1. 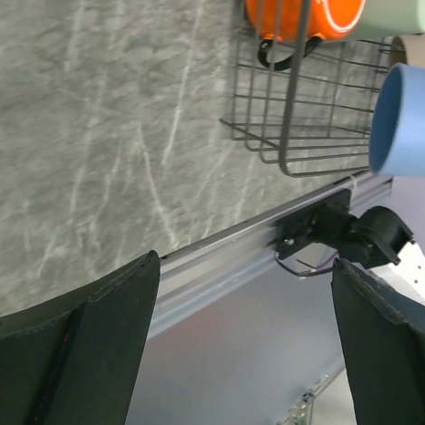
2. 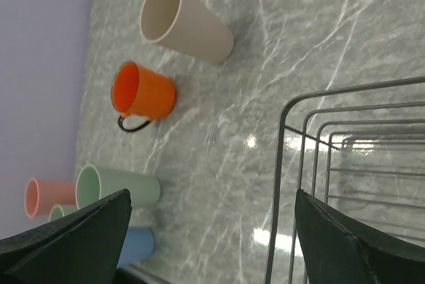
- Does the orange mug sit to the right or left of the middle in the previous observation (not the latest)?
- Right
